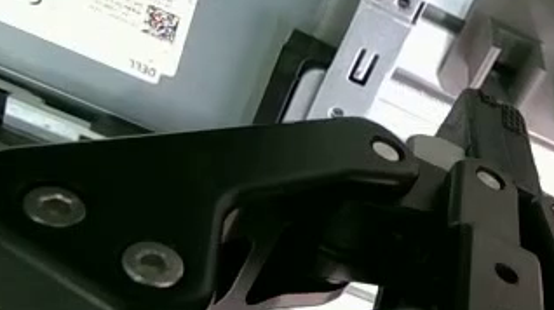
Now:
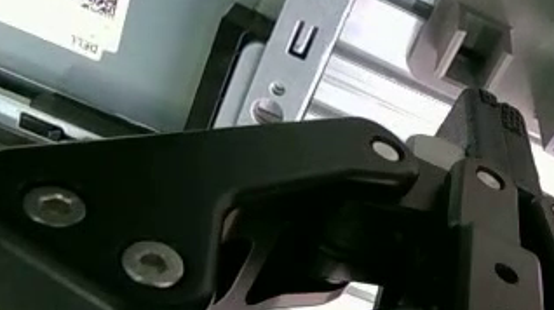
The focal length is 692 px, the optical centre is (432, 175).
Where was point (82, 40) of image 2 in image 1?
[141, 65]
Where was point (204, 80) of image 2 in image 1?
[263, 105]
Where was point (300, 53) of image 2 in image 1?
[360, 79]
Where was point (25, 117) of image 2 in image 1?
[83, 140]
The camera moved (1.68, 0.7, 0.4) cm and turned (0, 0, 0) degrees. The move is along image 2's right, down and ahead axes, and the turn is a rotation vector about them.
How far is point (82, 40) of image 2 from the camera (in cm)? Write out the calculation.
Match in image 1: (141, 65)
Lens distortion: small
Without the rotation = (141, 65) rotated by (0, 0, 0) degrees = (141, 65)
Parallax in x = 141 - 82 = 59 px
Pixels from centre = 141 - 432 = -291 px
Depth = (focal length * move right - pixels from centre * move ahead) / parallax = (692 * 1.68 - (-291) * 0.4) / 59 = (1162.56 - (-116.4)) / 59 = 1278.96 / 59 = 21.7 cm
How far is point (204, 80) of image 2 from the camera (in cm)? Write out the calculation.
Match in image 1: (263, 105)
Lens distortion: small
Without the rotation = (263, 105) rotated by (0, 0, 0) degrees = (263, 105)
Parallax in x = 263 - 204 = 59 px
Pixels from centre = 263 - 432 = -169 px
Depth = (focal length * move right - pixels from centre * move ahead) / parallax = (692 * 1.68 - (-169) * 0.4) / 59 = (1162.56 - (-67.6)) / 59 = 1230.16 / 59 = 20.9 cm
